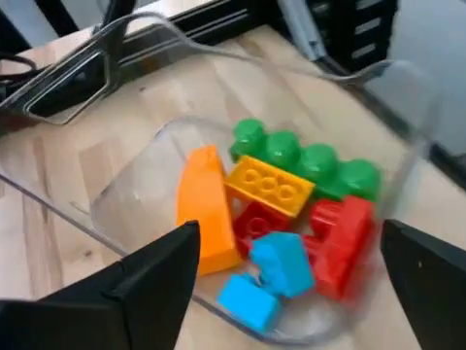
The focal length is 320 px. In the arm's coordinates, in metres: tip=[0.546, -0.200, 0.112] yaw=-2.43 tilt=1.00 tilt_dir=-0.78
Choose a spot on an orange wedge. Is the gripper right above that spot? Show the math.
Orange wedge: at (206, 210)
Where the gripper would land: (304, 318)
Offset right in the image ≈ -0.064 m
Offset up in the image ≈ 0.065 m
Image right, in the arm's axes = (cos(yaw), sin(yaw)) = (cos(-2.43), sin(-2.43)) = (-0.757, -0.653)
Image up, in the arm's axes = (-sin(yaw), cos(yaw)) = (0.653, -0.757)
Move = offset right × image right + offset up × image up = -0.064 × (-0.757, -0.653) + 0.065 × (0.653, -0.757) = (0.091, -0.007) m
Target = tip + move = (0.546, -0.200) + (0.091, -0.007) = (0.637, -0.207) m
Distance to move = √(0.091² + (-0.007)²) = 0.091 m
Lined up (within 0.02 m)? 0.091 ≥ 0.02, so no
